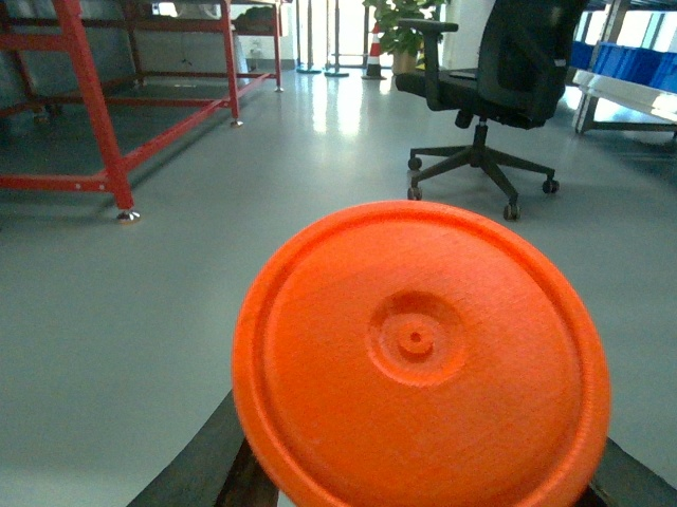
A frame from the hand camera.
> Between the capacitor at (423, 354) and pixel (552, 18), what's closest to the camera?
the capacitor at (423, 354)
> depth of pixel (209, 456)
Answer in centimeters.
6.6 centimeters
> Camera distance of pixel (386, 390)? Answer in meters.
0.063 meters
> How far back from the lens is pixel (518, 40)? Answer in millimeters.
1335 millimeters
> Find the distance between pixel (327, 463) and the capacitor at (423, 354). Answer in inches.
0.8 inches
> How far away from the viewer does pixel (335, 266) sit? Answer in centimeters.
6.5 centimeters
